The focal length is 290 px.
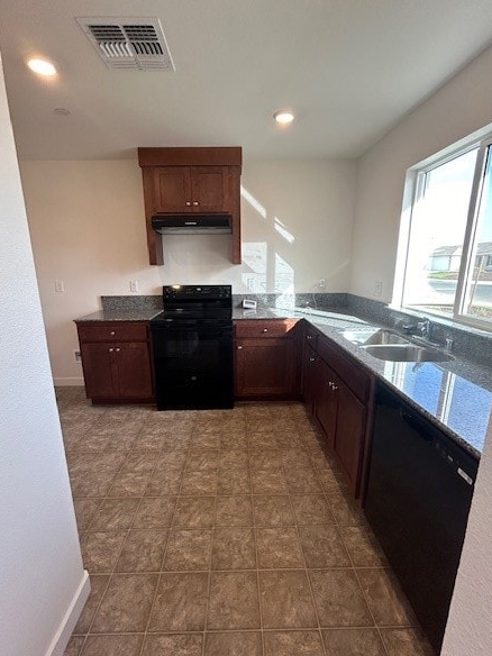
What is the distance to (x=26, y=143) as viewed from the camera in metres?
2.60

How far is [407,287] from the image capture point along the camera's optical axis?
2470 millimetres

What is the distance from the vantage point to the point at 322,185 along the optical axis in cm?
318

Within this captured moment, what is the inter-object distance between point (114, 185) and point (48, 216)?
77 centimetres

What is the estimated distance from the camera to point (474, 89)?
1.67 meters

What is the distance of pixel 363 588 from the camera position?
4.26 ft

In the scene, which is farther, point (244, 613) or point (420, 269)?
point (420, 269)

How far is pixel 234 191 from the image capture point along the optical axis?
2852 millimetres

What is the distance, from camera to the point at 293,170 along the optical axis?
3137 millimetres

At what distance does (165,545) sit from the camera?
148 cm

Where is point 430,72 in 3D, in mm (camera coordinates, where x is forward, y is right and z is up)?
(1754, 1071, 1482)

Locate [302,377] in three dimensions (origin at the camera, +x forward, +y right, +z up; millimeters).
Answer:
(2883, 553, -494)

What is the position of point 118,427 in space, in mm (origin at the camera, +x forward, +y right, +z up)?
(2578, -1141, -891)

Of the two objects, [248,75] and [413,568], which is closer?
[413,568]

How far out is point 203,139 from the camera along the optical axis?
2.64 m

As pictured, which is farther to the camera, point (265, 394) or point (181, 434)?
point (265, 394)

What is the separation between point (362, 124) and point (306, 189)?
2.80 feet

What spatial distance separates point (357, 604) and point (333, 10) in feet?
8.51

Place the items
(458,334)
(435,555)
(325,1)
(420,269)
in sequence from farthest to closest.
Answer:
1. (420,269)
2. (458,334)
3. (325,1)
4. (435,555)

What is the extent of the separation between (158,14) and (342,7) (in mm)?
816

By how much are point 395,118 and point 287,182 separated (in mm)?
1113

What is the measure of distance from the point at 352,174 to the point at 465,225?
1.64 metres

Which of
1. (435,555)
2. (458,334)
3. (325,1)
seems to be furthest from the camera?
(458,334)
